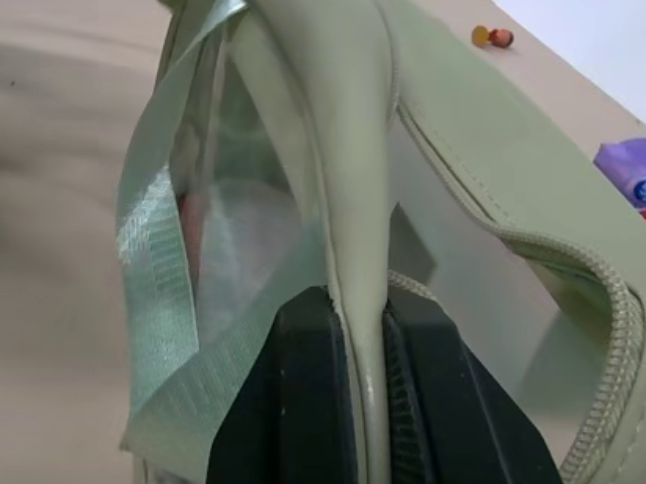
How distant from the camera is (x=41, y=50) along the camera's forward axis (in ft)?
1.325

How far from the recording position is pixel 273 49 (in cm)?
14.6

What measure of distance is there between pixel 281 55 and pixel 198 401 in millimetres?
78

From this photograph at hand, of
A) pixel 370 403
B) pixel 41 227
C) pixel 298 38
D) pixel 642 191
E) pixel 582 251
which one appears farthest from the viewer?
pixel 642 191

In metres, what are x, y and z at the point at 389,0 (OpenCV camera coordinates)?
(0.017, -0.061, 0.158)

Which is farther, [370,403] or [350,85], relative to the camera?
[350,85]

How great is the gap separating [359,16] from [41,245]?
0.676 ft

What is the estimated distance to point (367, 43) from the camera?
131 mm

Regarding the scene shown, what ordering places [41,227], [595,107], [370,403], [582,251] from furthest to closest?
1. [595,107]
2. [41,227]
3. [582,251]
4. [370,403]

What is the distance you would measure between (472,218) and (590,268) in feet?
0.078

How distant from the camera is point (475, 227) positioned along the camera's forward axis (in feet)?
0.395

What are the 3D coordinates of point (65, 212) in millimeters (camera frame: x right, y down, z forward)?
(-129, -15, 303)

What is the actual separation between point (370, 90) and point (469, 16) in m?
0.771

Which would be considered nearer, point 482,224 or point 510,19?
point 482,224

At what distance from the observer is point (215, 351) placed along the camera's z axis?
0.117 metres

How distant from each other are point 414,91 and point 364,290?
0.211 ft

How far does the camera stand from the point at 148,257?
184 mm

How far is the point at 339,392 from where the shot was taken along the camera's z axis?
6.8 centimetres

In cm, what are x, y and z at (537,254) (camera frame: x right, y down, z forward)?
(3.6, 0.2, 10.6)

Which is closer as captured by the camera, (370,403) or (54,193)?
(370,403)

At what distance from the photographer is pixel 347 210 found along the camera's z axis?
96 millimetres

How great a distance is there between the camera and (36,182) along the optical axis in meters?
0.312

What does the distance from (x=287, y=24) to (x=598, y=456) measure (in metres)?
0.106
